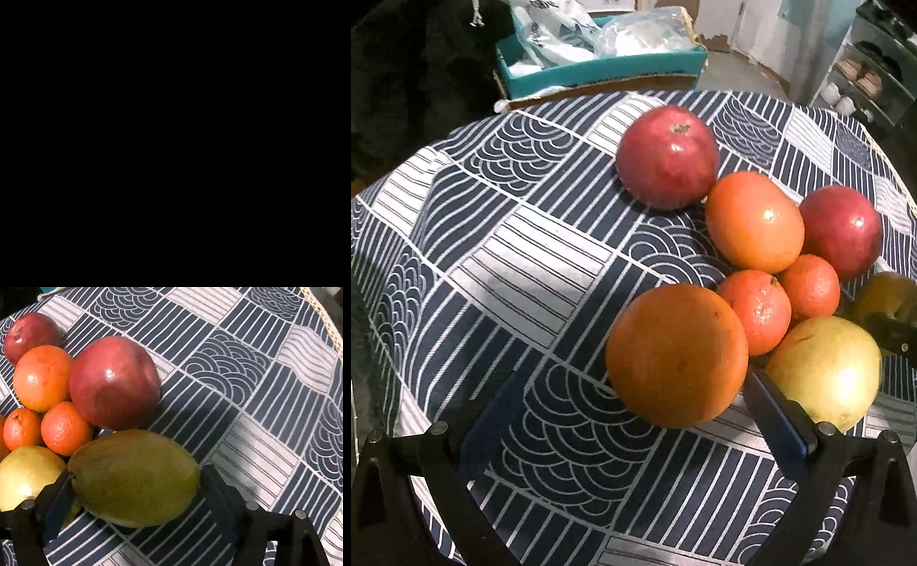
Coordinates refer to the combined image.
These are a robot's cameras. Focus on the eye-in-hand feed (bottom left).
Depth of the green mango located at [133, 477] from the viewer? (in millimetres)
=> 87 millimetres
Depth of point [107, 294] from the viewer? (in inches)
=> 7.4 inches
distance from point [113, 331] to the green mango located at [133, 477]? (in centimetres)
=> 17.5 centimetres
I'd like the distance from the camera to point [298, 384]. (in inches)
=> 6.2 inches
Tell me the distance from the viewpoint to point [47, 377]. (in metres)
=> 0.124 metres
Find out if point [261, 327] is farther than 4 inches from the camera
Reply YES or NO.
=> YES
